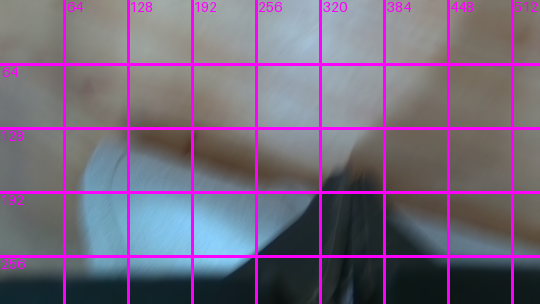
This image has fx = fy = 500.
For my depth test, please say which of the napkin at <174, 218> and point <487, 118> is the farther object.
napkin at <174, 218>
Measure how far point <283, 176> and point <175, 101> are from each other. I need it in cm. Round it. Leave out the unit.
4
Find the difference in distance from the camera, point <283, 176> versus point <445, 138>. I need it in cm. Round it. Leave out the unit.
3
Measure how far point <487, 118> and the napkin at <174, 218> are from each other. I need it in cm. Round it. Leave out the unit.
10
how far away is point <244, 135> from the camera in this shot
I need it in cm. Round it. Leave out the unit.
16
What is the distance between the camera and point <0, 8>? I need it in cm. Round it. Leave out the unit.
18
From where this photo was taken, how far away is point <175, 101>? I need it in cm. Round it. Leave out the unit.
17
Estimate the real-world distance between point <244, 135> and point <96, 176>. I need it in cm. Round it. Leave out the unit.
5
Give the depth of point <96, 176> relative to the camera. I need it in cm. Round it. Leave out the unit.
17
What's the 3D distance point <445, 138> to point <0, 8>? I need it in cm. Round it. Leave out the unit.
15
